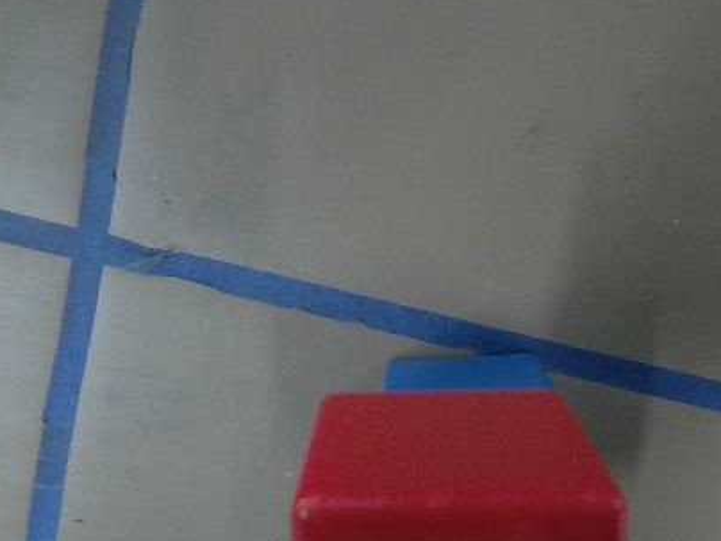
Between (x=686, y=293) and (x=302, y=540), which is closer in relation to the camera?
(x=302, y=540)

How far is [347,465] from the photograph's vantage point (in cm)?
13.7

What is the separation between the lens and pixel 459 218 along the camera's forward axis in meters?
0.254

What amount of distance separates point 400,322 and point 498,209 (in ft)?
0.153

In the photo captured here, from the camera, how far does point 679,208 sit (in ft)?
0.817

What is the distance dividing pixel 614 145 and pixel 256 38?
111 mm

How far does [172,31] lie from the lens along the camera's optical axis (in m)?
0.247

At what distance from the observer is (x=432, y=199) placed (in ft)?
0.830

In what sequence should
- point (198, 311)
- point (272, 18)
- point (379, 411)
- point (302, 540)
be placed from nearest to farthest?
point (302, 540) < point (379, 411) < point (272, 18) < point (198, 311)

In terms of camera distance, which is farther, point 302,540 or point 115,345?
point 115,345

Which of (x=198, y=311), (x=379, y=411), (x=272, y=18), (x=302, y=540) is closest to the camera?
(x=302, y=540)

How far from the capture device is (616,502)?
0.125 m

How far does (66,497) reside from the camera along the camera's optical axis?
282 millimetres

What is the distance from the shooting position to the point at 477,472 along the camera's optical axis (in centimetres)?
13.3

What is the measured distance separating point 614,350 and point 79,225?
17.2 centimetres

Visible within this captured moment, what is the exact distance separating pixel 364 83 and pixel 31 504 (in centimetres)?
18.0

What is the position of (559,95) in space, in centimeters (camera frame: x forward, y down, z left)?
(24.4, -5.2, -5.9)

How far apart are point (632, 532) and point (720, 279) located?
0.089 meters

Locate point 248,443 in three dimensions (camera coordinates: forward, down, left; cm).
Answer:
(27.4, 5.7, 3.7)

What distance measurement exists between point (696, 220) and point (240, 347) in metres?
0.147

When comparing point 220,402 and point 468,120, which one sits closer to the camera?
point 468,120

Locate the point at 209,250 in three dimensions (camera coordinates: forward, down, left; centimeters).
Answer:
(26.1, -0.6, 4.7)

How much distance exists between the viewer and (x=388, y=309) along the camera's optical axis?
0.857 ft
